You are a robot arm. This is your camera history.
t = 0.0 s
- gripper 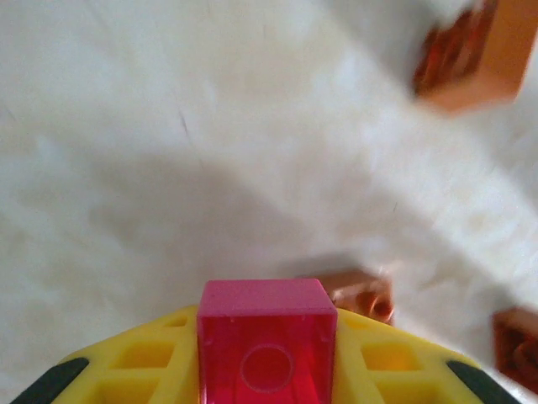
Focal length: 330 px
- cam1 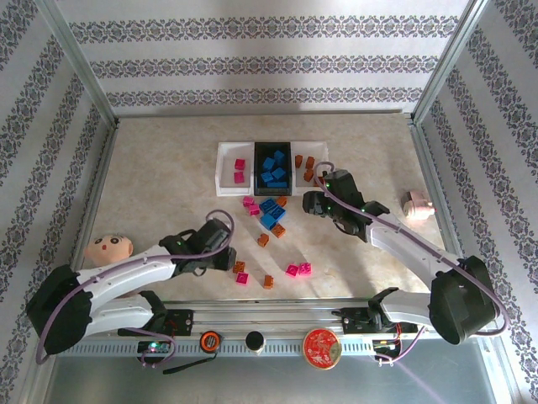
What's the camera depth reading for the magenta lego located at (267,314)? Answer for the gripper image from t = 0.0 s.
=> 7.1cm
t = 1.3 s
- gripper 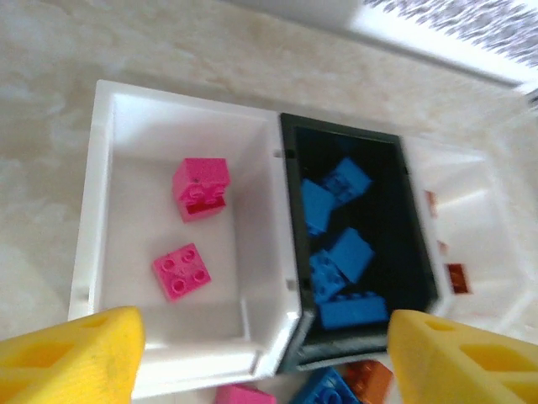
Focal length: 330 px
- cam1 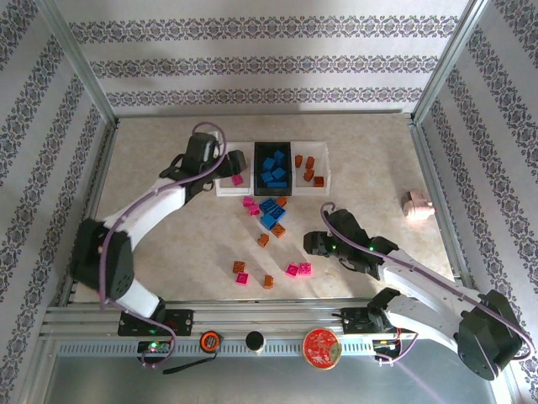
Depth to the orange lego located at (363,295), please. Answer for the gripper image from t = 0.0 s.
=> 11.8cm
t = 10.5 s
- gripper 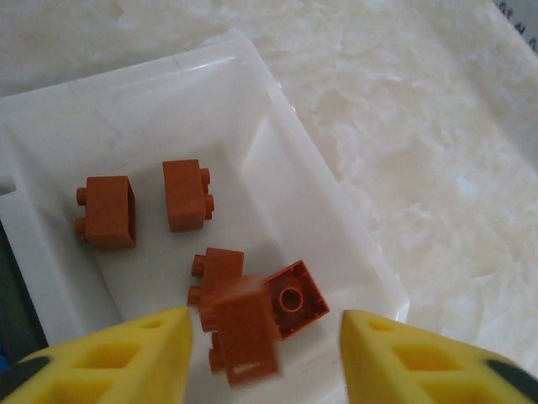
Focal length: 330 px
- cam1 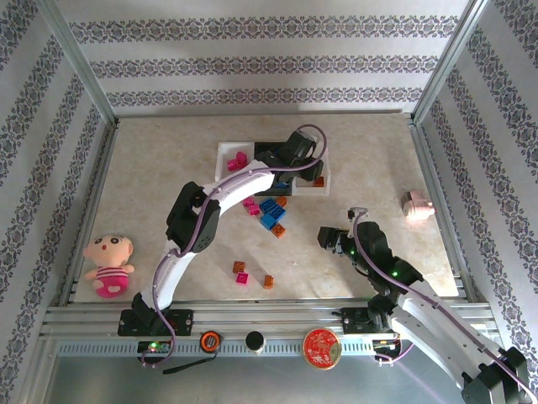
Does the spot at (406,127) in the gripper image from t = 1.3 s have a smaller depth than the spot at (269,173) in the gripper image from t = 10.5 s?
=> no
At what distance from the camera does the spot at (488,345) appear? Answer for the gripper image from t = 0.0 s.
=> 15.5cm
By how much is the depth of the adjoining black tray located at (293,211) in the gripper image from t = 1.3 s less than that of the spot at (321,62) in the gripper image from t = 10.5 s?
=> 5.0cm
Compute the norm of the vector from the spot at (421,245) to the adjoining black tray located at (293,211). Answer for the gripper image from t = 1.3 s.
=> 11.4cm
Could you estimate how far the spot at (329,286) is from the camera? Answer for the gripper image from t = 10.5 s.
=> 17.0cm
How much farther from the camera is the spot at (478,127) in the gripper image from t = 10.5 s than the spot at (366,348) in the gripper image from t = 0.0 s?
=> 21.5cm
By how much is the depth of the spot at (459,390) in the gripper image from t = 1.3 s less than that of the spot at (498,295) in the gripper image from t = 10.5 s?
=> 17.3cm
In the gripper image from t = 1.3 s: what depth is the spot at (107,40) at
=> 29.5cm
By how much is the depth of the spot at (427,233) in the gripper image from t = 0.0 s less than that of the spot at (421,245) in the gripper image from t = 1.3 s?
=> 11.2cm
